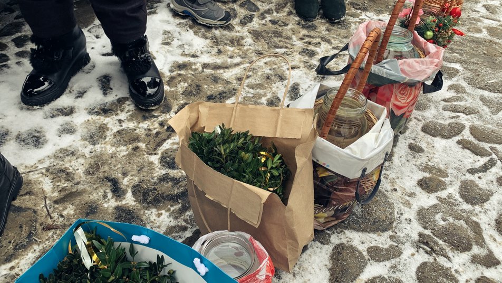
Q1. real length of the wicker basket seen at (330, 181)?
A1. I'd put the wicker basket seen at (330, 181) at 0.447 m.

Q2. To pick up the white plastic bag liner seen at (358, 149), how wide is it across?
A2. Best guess: 0.228 m.

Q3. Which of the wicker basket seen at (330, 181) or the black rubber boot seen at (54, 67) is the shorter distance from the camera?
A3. The nearer one is the wicker basket.

